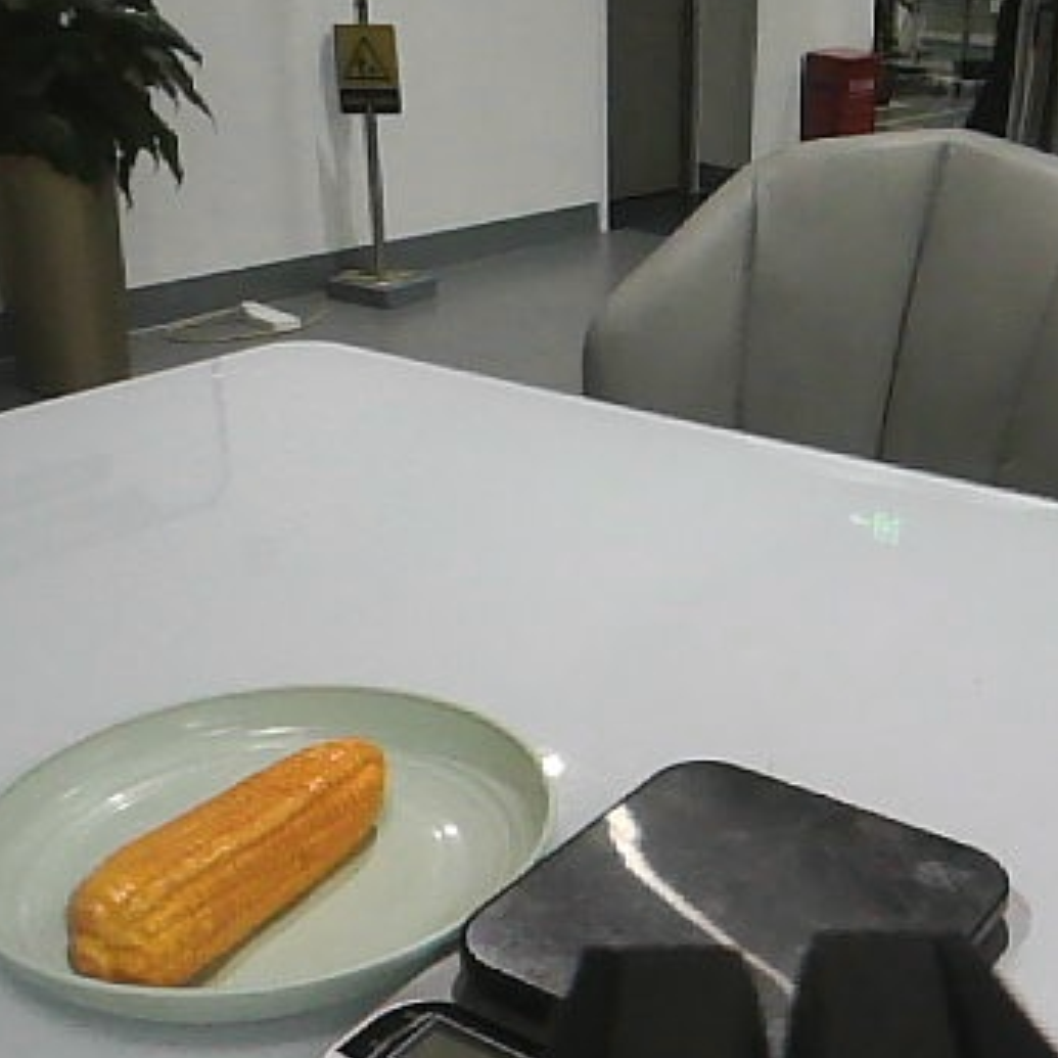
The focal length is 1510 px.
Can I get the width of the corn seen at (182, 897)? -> 4.3 cm
